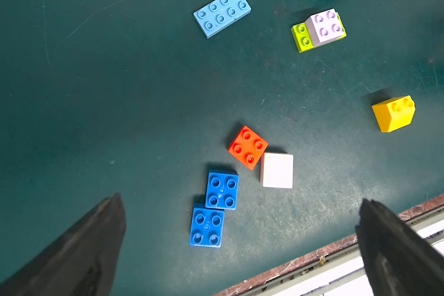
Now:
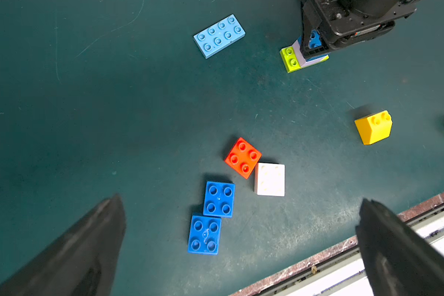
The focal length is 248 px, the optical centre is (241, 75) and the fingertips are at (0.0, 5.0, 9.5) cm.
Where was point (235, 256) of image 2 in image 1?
[239, 247]
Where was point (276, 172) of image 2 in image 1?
[284, 163]
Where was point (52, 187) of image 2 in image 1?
[49, 177]
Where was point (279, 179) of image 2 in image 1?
[287, 170]
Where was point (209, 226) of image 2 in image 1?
[212, 219]
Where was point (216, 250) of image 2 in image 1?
[219, 243]
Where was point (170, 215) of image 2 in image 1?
[172, 205]
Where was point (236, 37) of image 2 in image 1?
[240, 13]
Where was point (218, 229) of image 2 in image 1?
[221, 222]
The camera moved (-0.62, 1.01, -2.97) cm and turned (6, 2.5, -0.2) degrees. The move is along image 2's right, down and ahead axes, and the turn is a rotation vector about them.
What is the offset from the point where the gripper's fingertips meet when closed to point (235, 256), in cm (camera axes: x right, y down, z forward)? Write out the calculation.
In image 1: (239, 247)
Lens distortion: small
With the camera's turn undone = (239, 247) rotated by (-6, -2.5, 0.2) degrees = (227, 289)
Disparity in y = 289 - 256 = 33 px
Pixels from centre = 289 - 75 = 214 px
Depth = (focal length * move down - pixels from centre * move ahead) / disparity = (248 * 1.01 - 214 * (-2.97)) / 33 = (250.48 - (-635.58)) / 33 = 886.06 / 33 = 26.9 cm
Right of the camera ≈ -0.7 cm
Down from the camera ≈ 18.4 cm
Offset = (right, down, depth) - fingertips = (-0.7, 18.4, 26.9) - (0.0, 5.0, 9.5) = (-0.7, 13.4, 17.4) cm
If I closed now, would that point be between the fingertips? no
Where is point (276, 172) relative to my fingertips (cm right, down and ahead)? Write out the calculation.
In image 1: (284, 163)
Lens distortion: small
With the camera's turn undone = (284, 163) rotated by (-6, -2.5, 0.2) degrees = (274, 193)
Disparity in y = 193 - 172 = 21 px
Pixels from centre = 193 - 75 = 118 px
Depth = (focal length * move down - pixels from centre * move ahead) / disparity = (248 * 1.01 - 118 * (-2.97)) / 21 = (250.48 - (-350.46)) / 21 = 600.94 / 21 = 28.6 cm
Right of the camera ≈ 4.0 cm
Down from the camera ≈ 10.4 cm
Offset = (right, down, depth) - fingertips = (4.0, 10.4, 28.6) - (0.0, 5.0, 9.5) = (4.0, 5.4, 19.1) cm
If I closed now, would that point be between the fingertips? no
